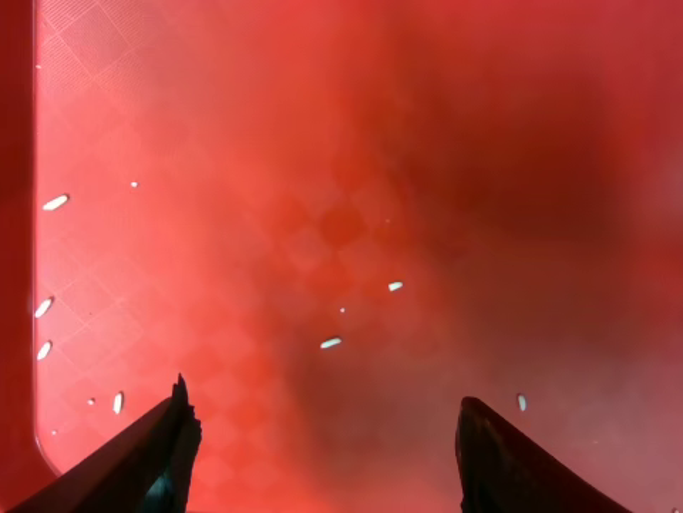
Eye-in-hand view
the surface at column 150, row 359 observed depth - 147 millimeters
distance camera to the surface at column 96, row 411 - 150 millimeters
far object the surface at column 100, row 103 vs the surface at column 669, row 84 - the surface at column 669, row 84
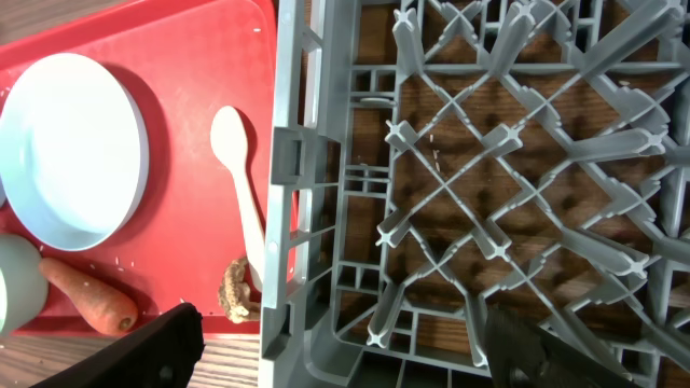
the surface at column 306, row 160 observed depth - 205 millimeters
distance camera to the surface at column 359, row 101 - 254 millimeters
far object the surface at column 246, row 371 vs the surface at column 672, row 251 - the surface at column 246, row 371
